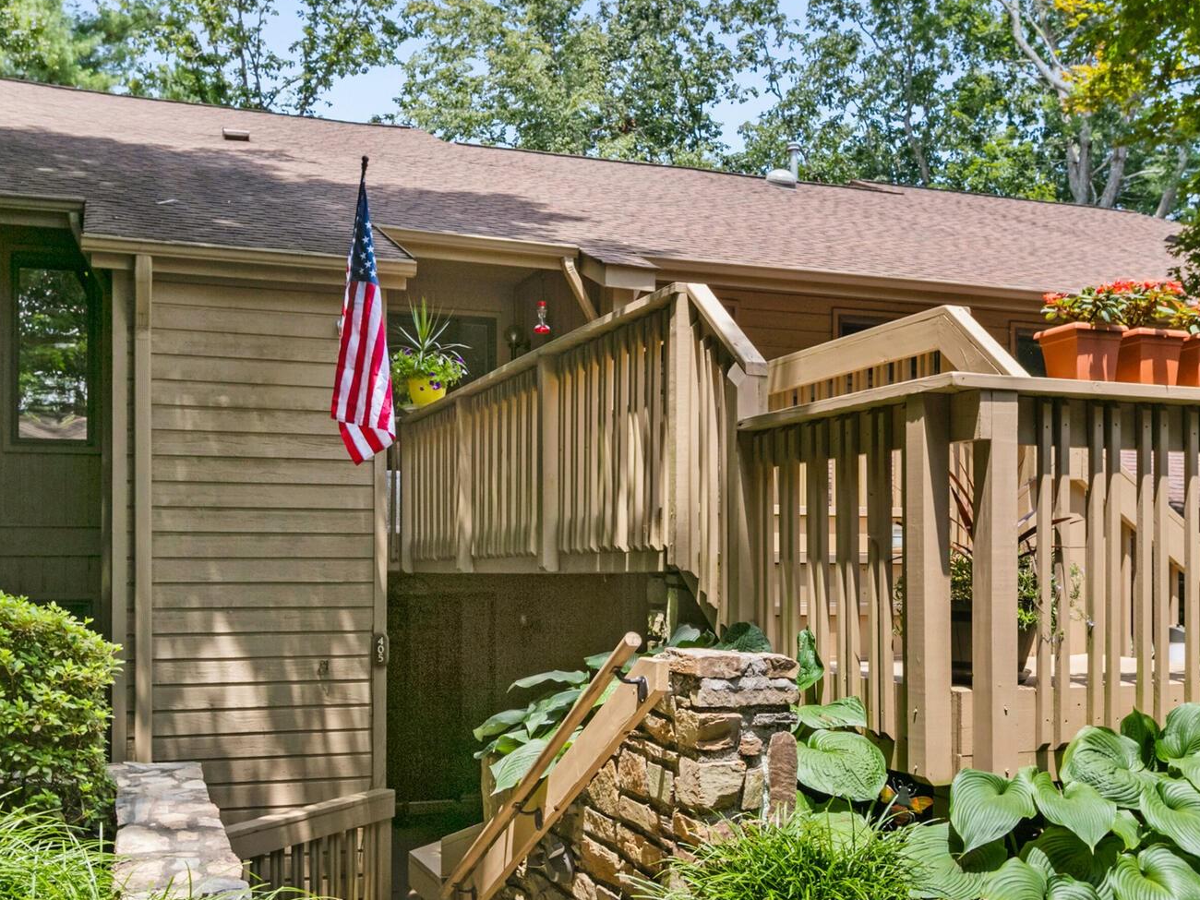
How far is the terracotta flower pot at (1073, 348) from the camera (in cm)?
509.8
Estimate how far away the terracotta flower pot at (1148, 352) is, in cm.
508.6
